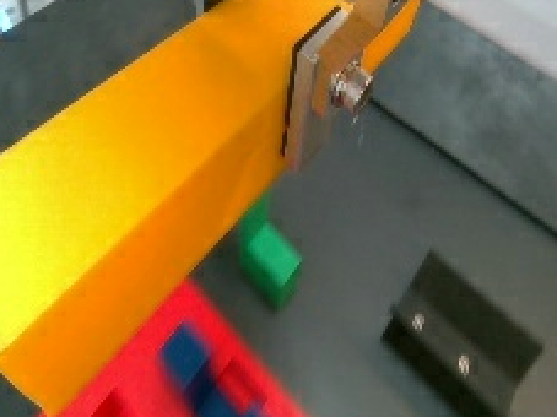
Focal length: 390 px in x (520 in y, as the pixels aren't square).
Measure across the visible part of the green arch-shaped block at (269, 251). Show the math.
Actual size: about 6.1 cm
Opposite edges: (240, 267), (288, 242)
Size in pixels = sqrt((288 - 240)^2 + (267 - 242)^2) = 54 px
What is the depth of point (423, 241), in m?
0.46
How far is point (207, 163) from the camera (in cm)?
11.3
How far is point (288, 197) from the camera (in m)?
0.49
